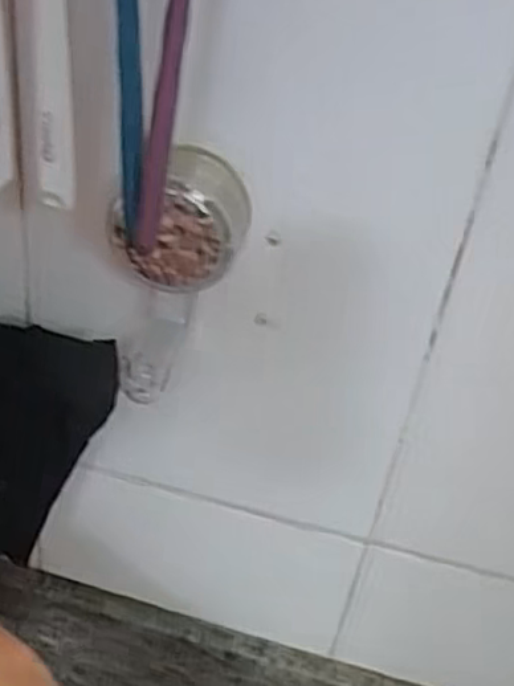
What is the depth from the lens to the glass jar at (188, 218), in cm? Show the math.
Edges: (134, 272), (238, 172)
Actual size parallel to the image plane ≈ 6.2 cm
Apparent size = sqrt((238 - 134)^2 + (272 - 172)^2) = 144 px
Focal length ≈ 870 px
Distance from the camera = focal length * actual size / apparent size = 870 * 6.2 / 144 = 37.5 cm
